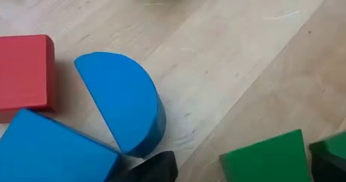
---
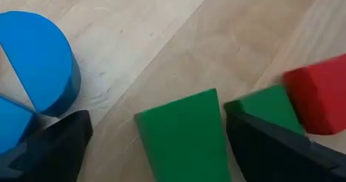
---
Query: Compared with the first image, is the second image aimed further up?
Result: no
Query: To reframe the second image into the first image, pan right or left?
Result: left
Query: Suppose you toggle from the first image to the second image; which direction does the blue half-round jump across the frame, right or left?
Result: left
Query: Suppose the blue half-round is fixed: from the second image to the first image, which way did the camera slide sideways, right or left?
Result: left
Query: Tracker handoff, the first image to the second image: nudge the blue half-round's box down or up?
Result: up
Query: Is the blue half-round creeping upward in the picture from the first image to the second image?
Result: yes
